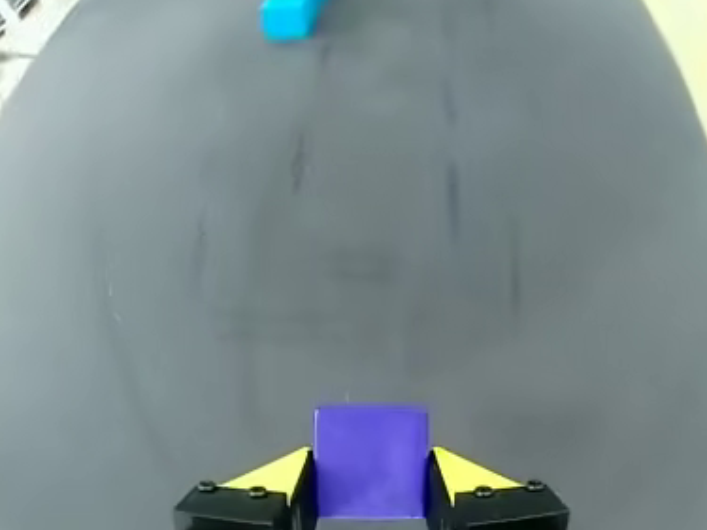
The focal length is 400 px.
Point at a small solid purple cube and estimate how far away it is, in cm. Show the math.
Pixel: (370, 453)
Edge pixels: (315, 462), (425, 462)
Apparent size = 425 - 315 = 110 px
Physical size ≈ 2.8 cm
Depth = focal length · physical size / apparent size = 400 · 2.8 / 110 = 10.2 cm
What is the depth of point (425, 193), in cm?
20.1
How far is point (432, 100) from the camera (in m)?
0.216
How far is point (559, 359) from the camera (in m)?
0.182
